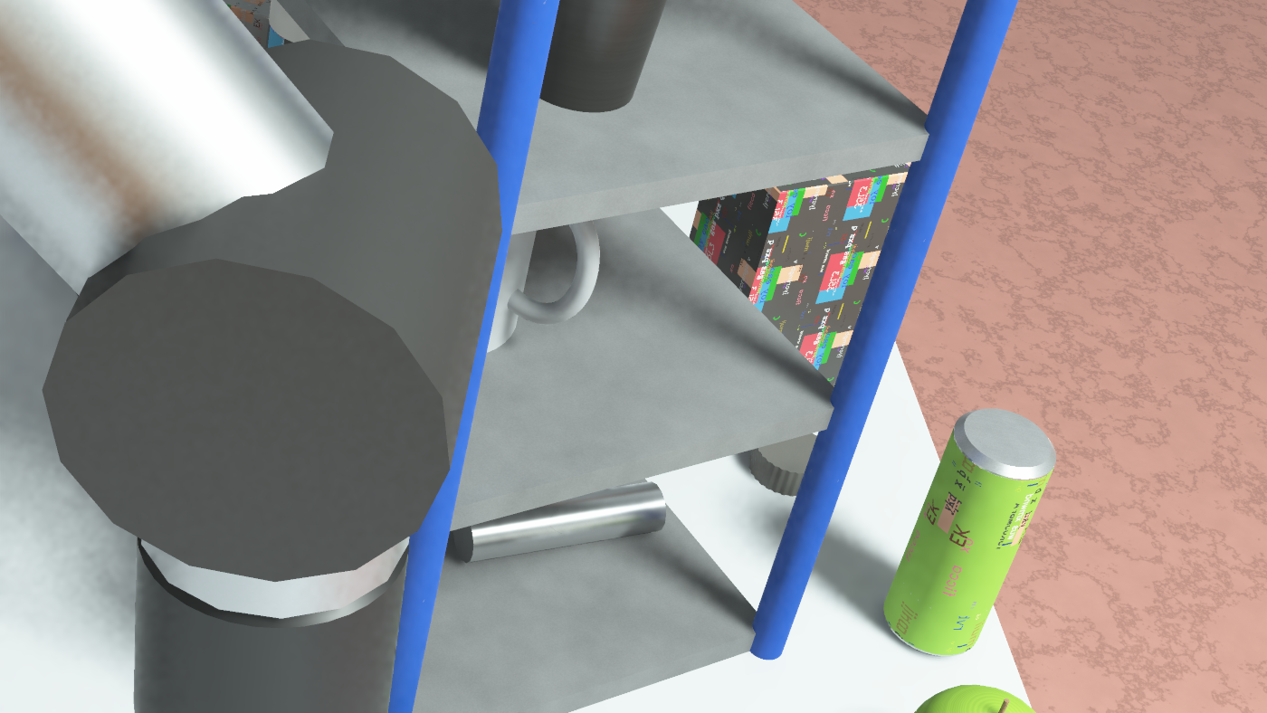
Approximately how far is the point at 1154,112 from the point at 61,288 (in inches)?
114.42

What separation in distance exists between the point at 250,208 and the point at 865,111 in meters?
0.463

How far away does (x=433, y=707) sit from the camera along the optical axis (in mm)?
931

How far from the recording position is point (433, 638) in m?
0.966

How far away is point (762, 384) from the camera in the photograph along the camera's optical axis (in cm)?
92.9

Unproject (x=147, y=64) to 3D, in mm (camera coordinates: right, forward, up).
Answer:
(-100, 408, 60)

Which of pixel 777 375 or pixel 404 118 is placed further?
pixel 777 375

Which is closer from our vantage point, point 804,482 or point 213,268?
point 213,268

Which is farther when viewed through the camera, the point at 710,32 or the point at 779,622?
the point at 779,622

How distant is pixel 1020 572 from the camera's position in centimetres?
257.2

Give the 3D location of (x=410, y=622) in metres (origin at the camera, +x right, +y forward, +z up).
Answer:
(-0.094, 0.835, -0.112)

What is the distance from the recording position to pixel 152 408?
42.9 centimetres

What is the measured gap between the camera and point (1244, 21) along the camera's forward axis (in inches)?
162.53

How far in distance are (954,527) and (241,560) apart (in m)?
0.600

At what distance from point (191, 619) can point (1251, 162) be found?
340.0 centimetres

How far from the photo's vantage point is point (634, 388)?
90.6 cm

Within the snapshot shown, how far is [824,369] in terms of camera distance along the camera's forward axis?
1.185 m
